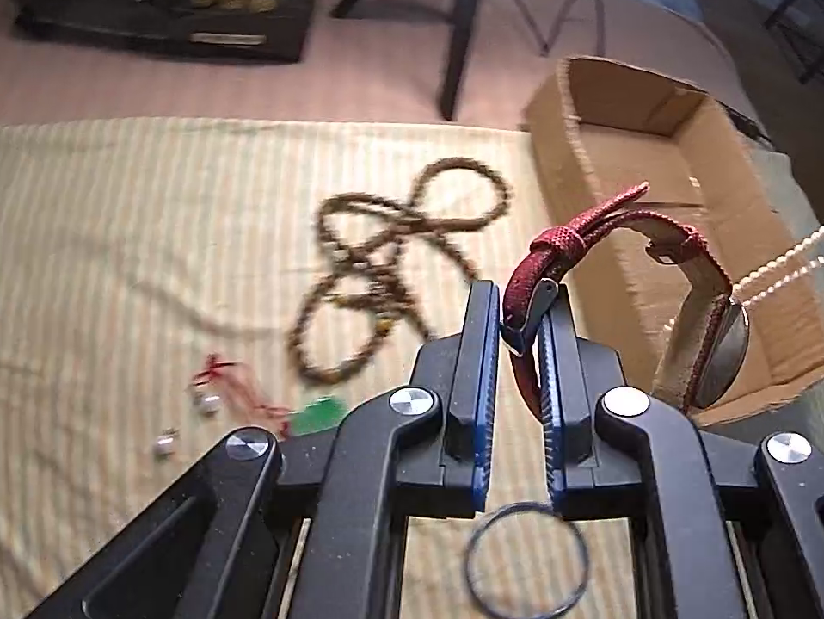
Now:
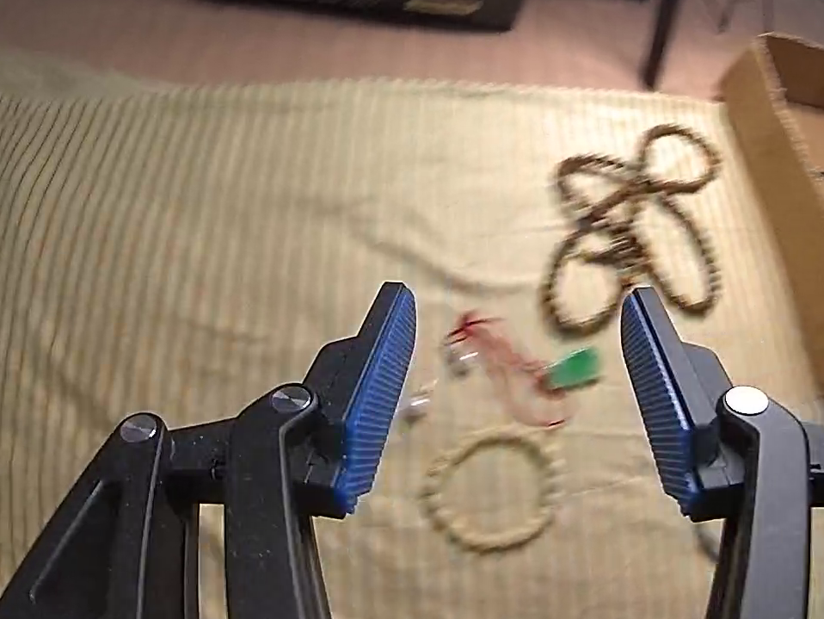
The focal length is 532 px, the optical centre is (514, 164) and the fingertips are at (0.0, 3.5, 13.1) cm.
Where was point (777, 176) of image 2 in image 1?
[573, 211]
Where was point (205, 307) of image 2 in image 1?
out of view
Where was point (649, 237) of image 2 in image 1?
[414, 280]
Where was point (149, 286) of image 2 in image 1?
out of view
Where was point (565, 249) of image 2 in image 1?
[320, 292]
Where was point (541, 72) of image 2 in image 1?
[322, 105]
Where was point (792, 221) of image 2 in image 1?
[587, 260]
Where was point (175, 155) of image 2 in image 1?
out of view
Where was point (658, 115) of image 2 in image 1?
[447, 147]
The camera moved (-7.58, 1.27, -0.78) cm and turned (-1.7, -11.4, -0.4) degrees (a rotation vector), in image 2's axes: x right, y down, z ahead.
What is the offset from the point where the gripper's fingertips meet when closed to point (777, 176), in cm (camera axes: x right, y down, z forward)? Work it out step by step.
In image 1: (573, 211)
Lens distortion: too large to triangulate
Depth ≈ 32.0 cm
Right of the camera ≈ 17.4 cm
Down from the camera ≈ 0.9 cm
Offset = (right, down, depth) - fingertips = (17.4, 0.9, 32.0) - (0.0, 3.5, 13.1) = (17.4, -2.6, 18.9) cm
Between the fingers? no
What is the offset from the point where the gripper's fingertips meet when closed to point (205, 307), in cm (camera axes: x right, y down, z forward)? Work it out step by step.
In image 1: out of view, so can't triangulate
Depth ≈ 20.5 cm
Right of the camera ≈ -14.0 cm
Down from the camera ≈ 6.5 cm
Offset = (right, down, depth) - fingertips = (-14.0, 6.5, 20.5) - (0.0, 3.5, 13.1) = (-14.0, 3.0, 7.4) cm
Between the fingers? no
